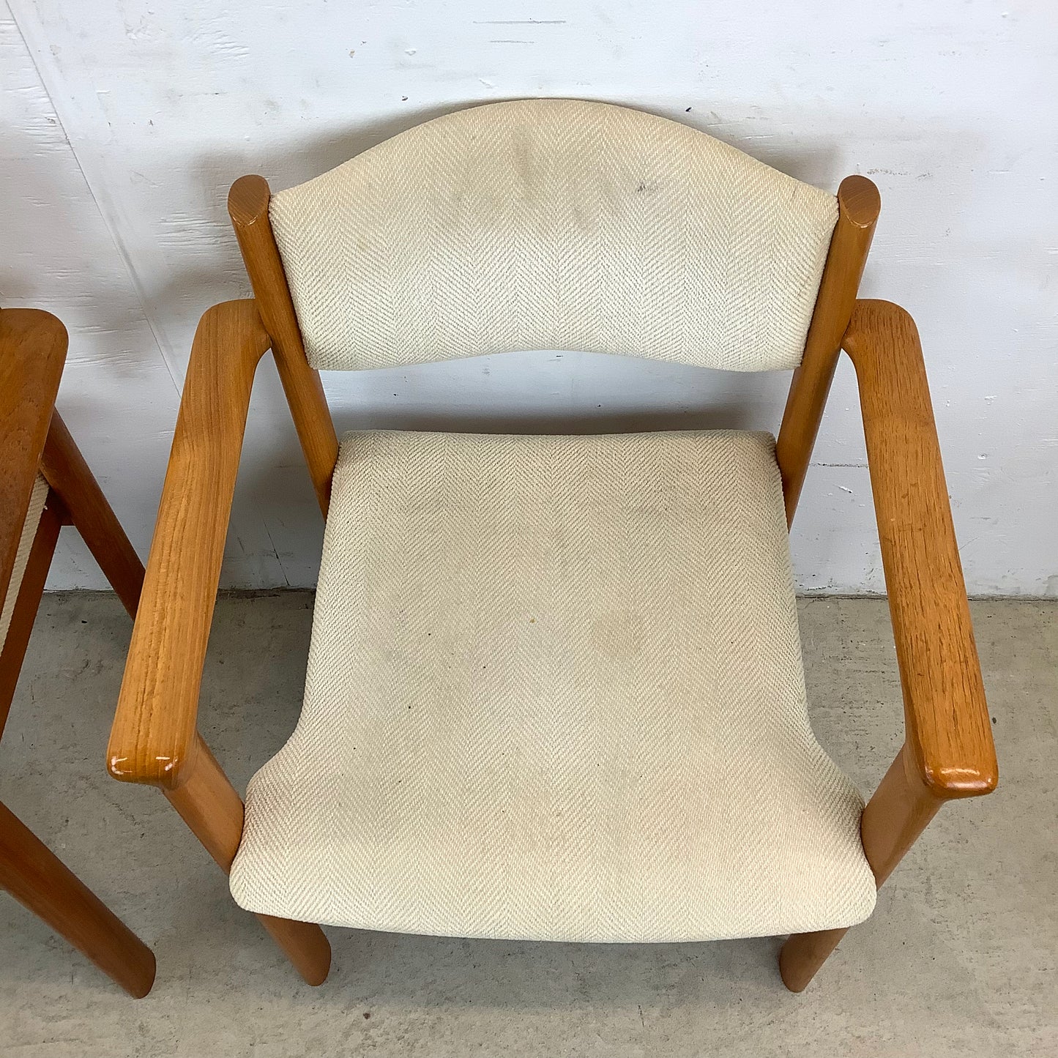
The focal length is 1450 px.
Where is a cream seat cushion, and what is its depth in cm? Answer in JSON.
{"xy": [553, 701], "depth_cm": 117.0}
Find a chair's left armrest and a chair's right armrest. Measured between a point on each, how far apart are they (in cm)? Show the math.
Chair's left armrest: pixel (918, 559), depth ≈ 104.9 cm
Chair's right armrest: pixel (187, 553), depth ≈ 106.2 cm
Gap in the image plane ≈ 53.2 cm
Depth gap = 106.2 − 104.9 = 1.3 cm
Total distance = √(gap in the image plane² + depth gap²) = √(53.2² + 1.3²) = 53.2 cm
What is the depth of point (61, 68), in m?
1.126
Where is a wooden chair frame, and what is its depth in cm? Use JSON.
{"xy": [895, 487], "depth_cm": 108.7}
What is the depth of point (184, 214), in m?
1.240
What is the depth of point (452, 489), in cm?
129.1
